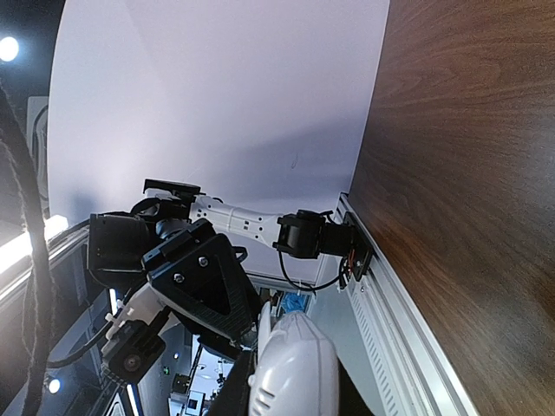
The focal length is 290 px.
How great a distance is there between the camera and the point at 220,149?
725 millimetres

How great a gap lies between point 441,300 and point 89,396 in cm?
485.1

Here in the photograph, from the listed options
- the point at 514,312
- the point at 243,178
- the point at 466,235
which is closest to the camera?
the point at 514,312

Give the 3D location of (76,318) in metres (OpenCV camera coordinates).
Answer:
(-2.596, 1.421, 2.910)

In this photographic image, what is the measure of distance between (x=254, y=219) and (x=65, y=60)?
2.540 feet

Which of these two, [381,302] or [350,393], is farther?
[381,302]

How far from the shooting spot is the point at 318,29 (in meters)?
0.623

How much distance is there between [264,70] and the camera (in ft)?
2.165

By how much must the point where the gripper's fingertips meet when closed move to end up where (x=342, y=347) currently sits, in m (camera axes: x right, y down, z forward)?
(0.112, 0.212, 0.412)

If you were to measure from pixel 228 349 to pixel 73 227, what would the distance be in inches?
32.31

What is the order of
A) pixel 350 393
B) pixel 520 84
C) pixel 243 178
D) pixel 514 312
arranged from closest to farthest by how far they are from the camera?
pixel 350 393
pixel 514 312
pixel 520 84
pixel 243 178

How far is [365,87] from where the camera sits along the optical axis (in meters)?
0.657

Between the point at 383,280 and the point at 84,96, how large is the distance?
0.887m

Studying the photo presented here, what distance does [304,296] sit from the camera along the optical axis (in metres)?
0.950

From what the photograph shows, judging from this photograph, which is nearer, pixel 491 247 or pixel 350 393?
pixel 350 393

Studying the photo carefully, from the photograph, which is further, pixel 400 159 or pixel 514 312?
pixel 400 159

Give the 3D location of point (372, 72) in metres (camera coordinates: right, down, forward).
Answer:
(0.220, -0.326, 0.644)

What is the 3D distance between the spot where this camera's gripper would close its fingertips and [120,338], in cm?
16.0

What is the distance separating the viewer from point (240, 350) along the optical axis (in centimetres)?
19.5

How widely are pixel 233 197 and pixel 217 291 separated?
576mm

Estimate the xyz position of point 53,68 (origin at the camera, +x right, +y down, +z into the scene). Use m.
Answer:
(-0.713, -0.431, 0.653)

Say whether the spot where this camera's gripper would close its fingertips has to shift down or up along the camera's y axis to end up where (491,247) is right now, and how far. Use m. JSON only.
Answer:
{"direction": "up", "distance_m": 0.020}

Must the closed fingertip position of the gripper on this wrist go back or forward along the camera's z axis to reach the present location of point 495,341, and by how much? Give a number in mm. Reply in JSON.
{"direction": "forward", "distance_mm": 78}

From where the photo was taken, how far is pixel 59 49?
2.087 feet

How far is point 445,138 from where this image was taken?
0.307 m

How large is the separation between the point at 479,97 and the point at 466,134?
1.70 inches

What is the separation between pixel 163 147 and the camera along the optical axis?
0.726 meters
